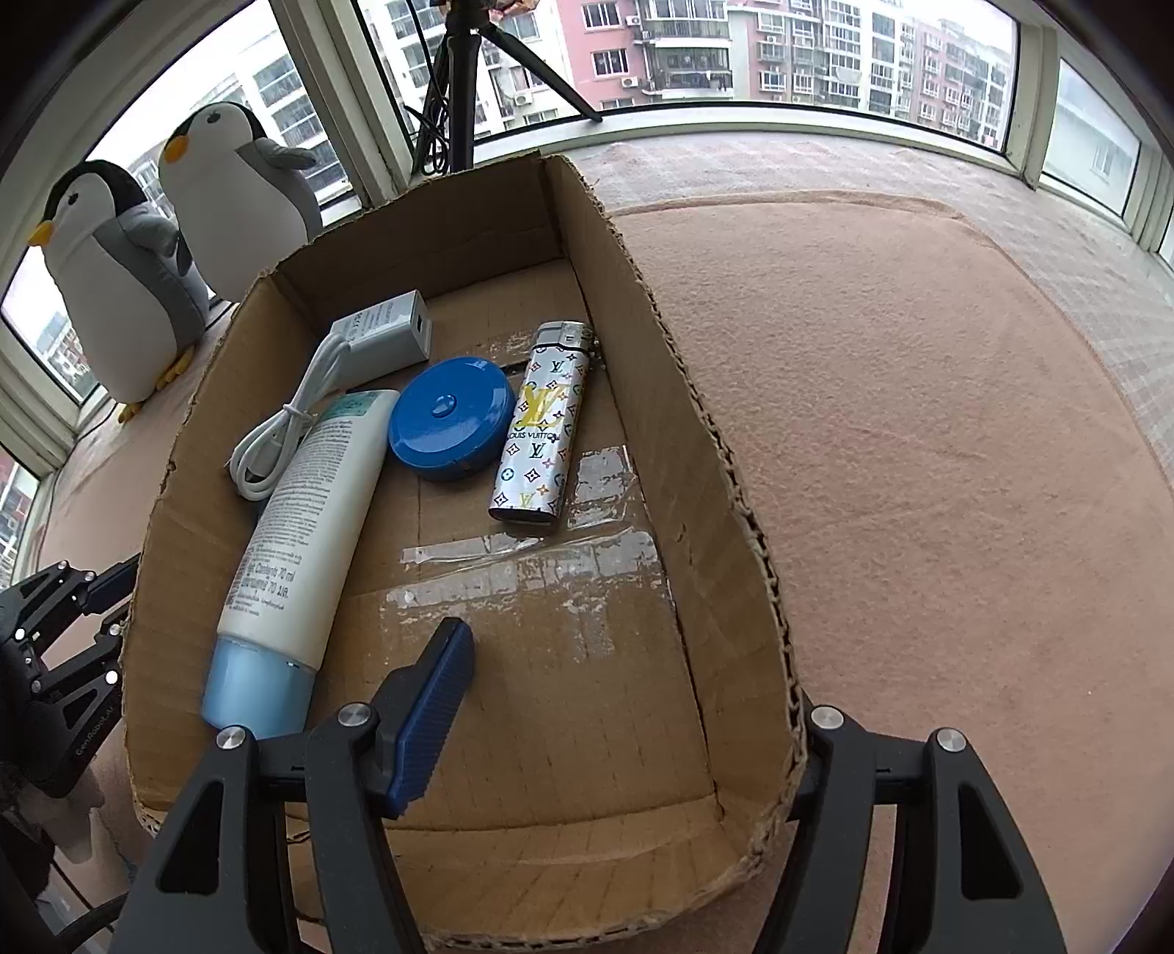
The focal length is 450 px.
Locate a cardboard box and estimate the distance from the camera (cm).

x=742, y=514, 7.9 cm

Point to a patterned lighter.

x=539, y=432

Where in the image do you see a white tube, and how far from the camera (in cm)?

x=307, y=514, 13.9 cm

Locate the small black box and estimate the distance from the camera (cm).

I don't see the small black box anywhere in the frame.

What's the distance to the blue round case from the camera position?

16.2 cm

